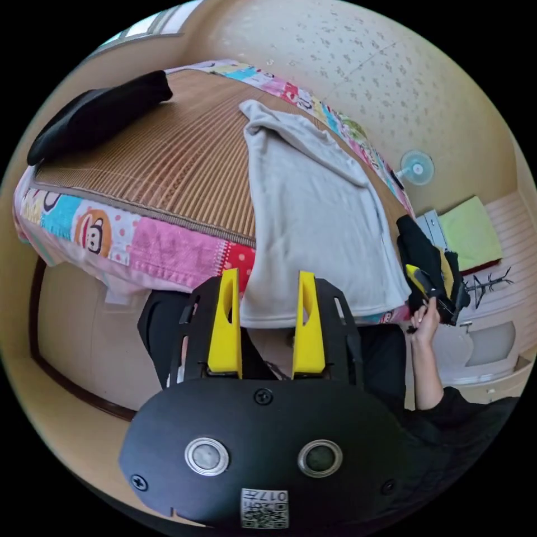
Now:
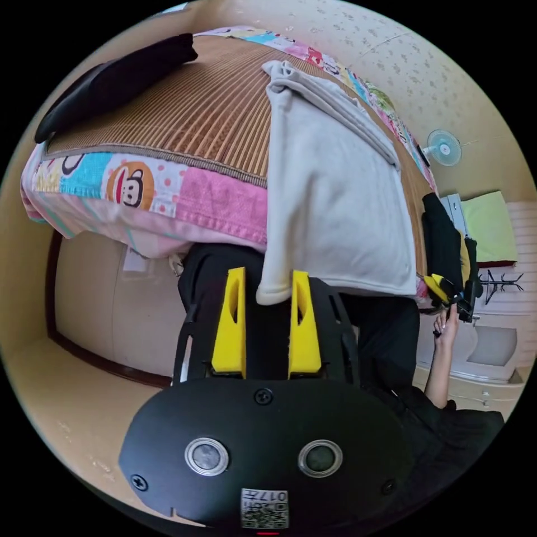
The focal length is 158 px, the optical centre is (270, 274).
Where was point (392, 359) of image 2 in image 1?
[379, 389]
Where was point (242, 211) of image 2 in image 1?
[188, 260]
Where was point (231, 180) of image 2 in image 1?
[179, 230]
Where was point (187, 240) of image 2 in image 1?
[143, 286]
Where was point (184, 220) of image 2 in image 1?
[137, 268]
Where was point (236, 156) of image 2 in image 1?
[186, 203]
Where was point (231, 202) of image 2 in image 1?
[178, 252]
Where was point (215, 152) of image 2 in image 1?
[167, 202]
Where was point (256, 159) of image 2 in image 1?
[205, 205]
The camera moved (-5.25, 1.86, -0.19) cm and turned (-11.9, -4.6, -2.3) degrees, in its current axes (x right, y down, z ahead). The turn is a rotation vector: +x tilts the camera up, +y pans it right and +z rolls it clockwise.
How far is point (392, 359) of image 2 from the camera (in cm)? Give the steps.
In image 1: (379, 389)
Lens distortion: too large to triangulate
Estimated depth ≈ 40.7 cm
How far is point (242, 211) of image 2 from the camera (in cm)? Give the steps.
In image 1: (188, 260)
Lens distortion: too large to triangulate
Estimated depth ≈ 18.6 cm
